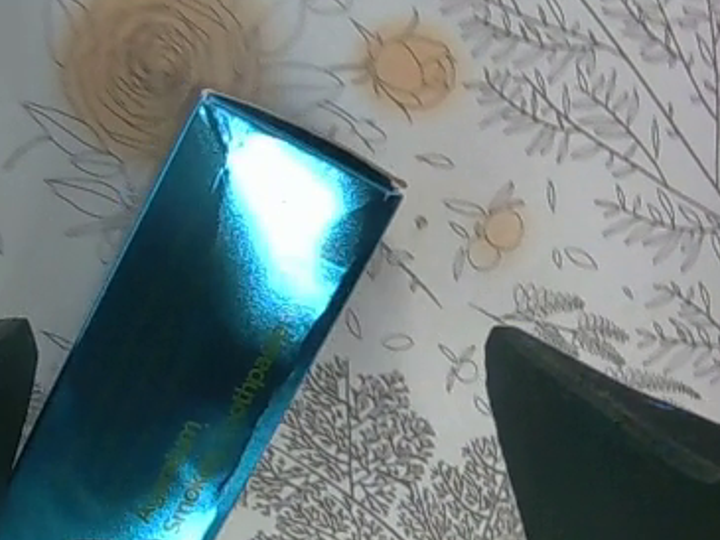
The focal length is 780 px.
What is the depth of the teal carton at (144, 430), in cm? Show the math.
Real size ≈ 3.8 cm
Edge pixels: (55, 386), (244, 480)
Size in pixels = √((244 - 55)² + (480 - 386)²) = 211 px
Distance from the camera = focal length · real size / size in pixels = 780 · 3.8 / 211 = 14.0 cm
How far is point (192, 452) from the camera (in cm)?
13.8
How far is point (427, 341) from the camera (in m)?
0.192
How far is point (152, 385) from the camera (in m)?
0.135
